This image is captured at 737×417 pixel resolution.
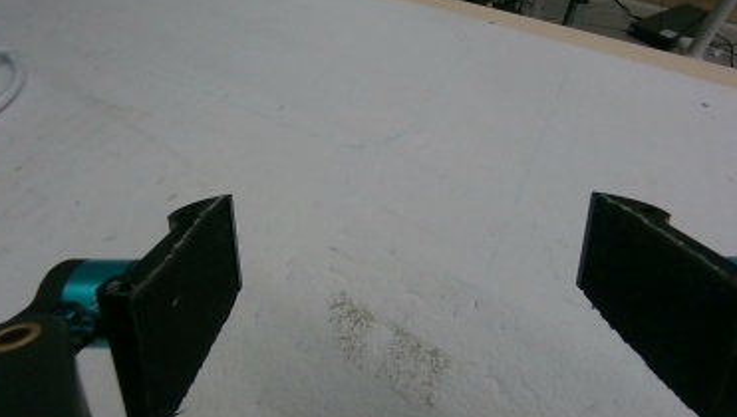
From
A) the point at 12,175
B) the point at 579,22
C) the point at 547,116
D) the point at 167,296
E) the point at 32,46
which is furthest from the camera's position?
the point at 579,22

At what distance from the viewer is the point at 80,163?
21.5 centimetres

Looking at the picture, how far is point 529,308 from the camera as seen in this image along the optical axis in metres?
0.169

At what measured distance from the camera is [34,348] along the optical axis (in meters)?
0.054

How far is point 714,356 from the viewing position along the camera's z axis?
0.069 m

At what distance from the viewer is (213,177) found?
212 mm

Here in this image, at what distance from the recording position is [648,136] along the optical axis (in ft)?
0.818

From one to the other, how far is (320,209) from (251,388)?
0.084 meters

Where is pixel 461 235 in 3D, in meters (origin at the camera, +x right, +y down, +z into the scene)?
(0.041, 0.012, 0.193)

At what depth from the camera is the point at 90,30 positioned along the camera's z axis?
315 mm

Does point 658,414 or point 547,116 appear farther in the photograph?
point 547,116

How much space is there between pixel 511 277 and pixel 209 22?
29.3 centimetres

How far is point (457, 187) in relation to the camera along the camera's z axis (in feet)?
0.702

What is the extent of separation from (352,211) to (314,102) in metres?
0.092

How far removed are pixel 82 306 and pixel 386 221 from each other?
0.460 ft

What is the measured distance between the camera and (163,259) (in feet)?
0.228

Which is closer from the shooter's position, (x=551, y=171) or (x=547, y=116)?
(x=551, y=171)

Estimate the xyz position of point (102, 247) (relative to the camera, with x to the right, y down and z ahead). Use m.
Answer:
(-0.113, 0.016, 0.181)

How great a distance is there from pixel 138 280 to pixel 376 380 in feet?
0.338

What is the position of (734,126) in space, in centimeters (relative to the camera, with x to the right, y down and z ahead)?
(22.0, -5.0, 26.0)

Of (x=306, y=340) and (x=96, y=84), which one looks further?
(x=96, y=84)

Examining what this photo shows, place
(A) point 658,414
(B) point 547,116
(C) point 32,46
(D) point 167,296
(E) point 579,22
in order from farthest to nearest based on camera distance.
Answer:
(E) point 579,22 > (C) point 32,46 > (B) point 547,116 > (A) point 658,414 > (D) point 167,296

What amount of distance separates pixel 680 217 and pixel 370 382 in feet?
0.552
